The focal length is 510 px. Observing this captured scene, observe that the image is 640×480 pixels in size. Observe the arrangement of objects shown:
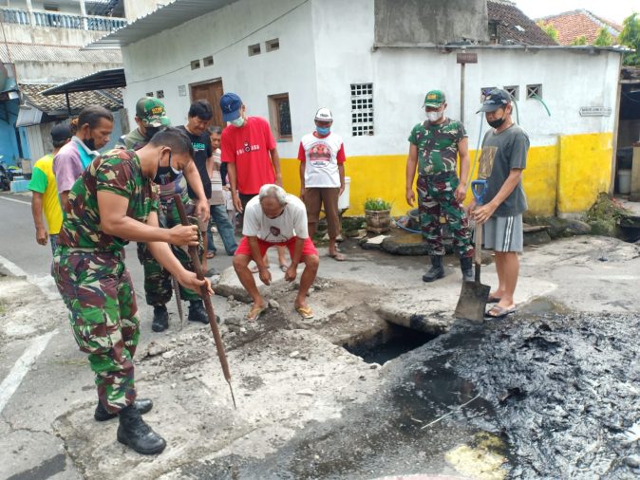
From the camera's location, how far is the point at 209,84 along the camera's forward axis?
381 inches

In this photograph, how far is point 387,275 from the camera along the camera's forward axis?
577 cm

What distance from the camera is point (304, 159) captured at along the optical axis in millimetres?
6207

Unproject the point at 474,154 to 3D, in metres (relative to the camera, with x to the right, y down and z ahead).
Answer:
(2.56, -1.42, 8.40)

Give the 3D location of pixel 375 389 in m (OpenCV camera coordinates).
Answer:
(0.36, 0.97, 3.30)

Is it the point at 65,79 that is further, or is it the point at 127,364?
the point at 65,79

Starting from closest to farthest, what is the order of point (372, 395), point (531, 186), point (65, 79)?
point (372, 395) → point (531, 186) → point (65, 79)

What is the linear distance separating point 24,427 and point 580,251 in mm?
6610

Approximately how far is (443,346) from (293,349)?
114cm

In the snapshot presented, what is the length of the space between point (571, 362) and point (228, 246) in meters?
4.32

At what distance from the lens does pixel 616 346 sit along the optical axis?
3.59 m

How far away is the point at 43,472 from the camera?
263cm

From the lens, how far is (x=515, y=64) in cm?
839

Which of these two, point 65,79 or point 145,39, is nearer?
point 145,39

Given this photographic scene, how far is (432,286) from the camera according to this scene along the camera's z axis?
5191mm

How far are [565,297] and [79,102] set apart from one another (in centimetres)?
1798

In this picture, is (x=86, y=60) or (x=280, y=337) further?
(x=86, y=60)

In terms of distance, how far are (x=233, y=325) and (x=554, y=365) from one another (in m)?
2.47

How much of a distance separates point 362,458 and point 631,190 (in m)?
10.3

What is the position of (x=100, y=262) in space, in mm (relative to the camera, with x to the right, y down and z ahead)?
(-1144, 116, 2637)

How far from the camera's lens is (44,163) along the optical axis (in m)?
4.27

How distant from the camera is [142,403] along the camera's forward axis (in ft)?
10.2

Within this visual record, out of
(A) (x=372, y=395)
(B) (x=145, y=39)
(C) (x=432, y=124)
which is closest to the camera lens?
(A) (x=372, y=395)
